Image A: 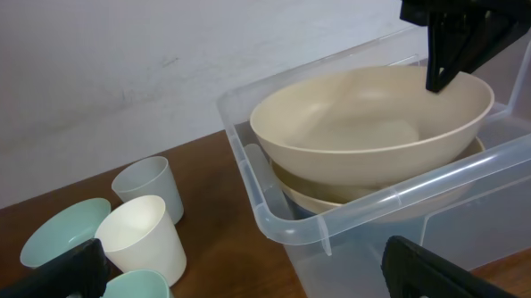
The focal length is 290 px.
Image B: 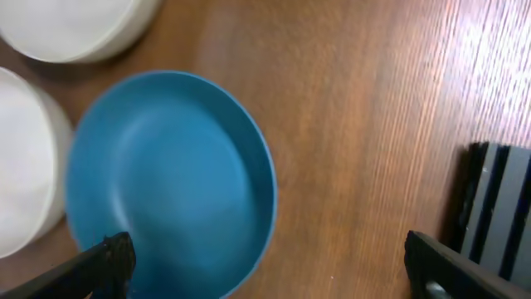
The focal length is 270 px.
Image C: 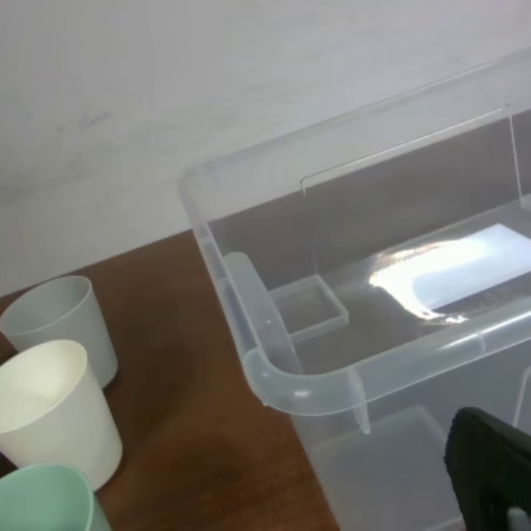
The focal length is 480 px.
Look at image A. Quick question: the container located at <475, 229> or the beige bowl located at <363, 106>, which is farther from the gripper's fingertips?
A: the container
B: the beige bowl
B
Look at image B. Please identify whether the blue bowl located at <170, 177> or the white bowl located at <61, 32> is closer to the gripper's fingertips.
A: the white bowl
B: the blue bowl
B
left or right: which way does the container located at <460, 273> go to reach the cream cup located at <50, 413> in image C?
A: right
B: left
B
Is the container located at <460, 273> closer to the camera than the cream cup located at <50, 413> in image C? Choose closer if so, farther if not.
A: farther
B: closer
A
